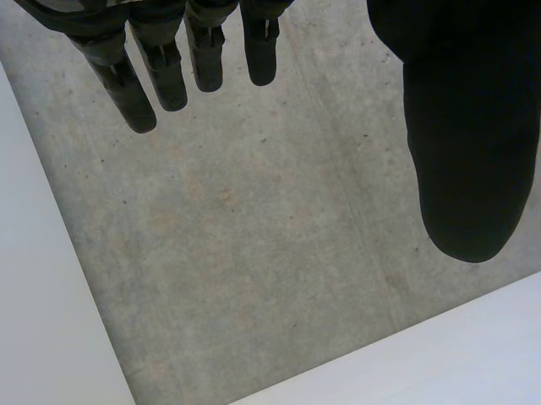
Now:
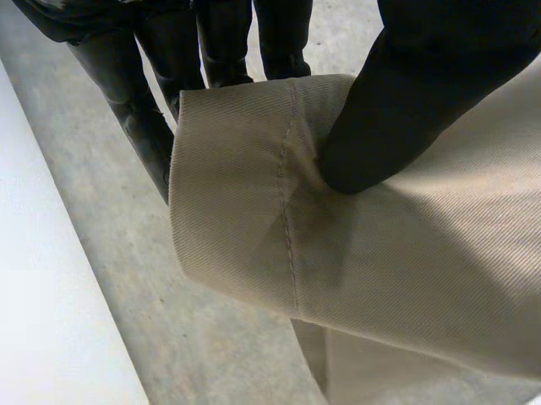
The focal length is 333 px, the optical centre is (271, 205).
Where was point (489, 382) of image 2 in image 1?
[415, 291]
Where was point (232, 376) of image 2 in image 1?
[169, 249]
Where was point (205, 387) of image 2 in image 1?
[140, 255]
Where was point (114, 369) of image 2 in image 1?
[39, 220]
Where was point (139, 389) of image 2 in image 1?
[69, 246]
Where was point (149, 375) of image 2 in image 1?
[81, 234]
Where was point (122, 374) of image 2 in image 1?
[48, 226]
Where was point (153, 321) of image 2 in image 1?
[90, 181]
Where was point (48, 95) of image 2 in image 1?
out of view
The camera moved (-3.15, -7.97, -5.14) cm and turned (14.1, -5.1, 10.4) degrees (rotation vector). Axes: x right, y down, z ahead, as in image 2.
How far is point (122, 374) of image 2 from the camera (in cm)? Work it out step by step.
Match in image 1: (48, 226)
Lens distortion: small
With the camera's turn undone = (48, 226) rotated by (-14.1, 5.1, -10.4) degrees = (91, 346)
Shift in x = 91 - 122 = -31 px
Pixels from centre = 91 - 271 = -180 px
Depth = (focal length × move right - pixels from centre × move ahead) / shift = (333 × (-3.15) - (-180) × (-5.14)) / (-31) = (-1048.95 - 925.2) / (-31) = -1974.15 / (-31) = 63.7 cm
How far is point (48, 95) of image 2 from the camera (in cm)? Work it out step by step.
Match in image 1: out of view, so can't triangulate
Depth by eye ≈ 89.5 cm
